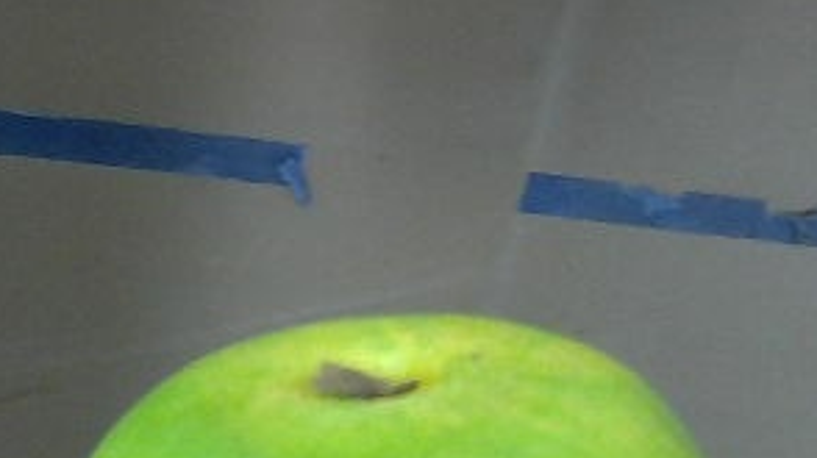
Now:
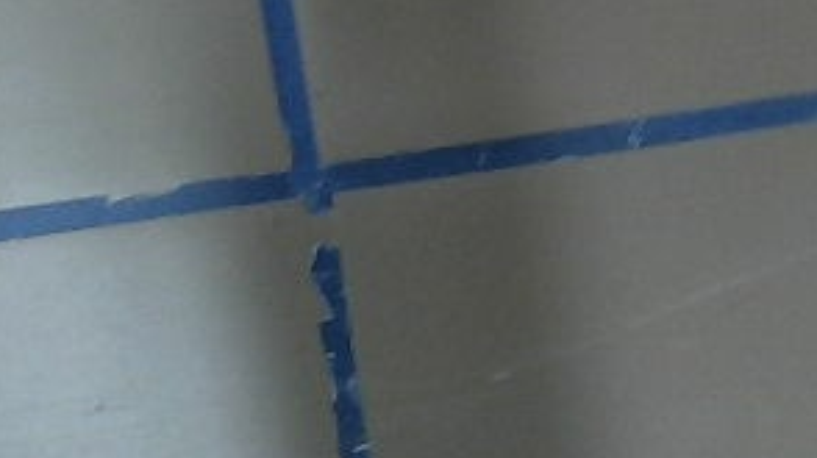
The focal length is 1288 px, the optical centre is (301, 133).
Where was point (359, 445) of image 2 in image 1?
out of view
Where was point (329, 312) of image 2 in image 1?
out of view
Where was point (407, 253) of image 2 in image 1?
out of view
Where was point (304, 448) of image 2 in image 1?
out of view
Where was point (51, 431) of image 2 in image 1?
out of view
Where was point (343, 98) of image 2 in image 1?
out of view
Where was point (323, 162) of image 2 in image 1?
out of view
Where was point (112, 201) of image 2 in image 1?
out of view
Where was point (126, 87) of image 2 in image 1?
out of view
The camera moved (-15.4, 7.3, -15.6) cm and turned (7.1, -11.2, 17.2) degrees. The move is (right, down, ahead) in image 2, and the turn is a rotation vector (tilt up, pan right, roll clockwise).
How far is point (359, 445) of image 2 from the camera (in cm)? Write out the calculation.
Same point in image 1: out of view, so can't triangulate
Depth: about 45.2 cm
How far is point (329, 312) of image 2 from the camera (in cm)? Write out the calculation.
Same point in image 1: out of view, so can't triangulate
Depth: about 44.4 cm
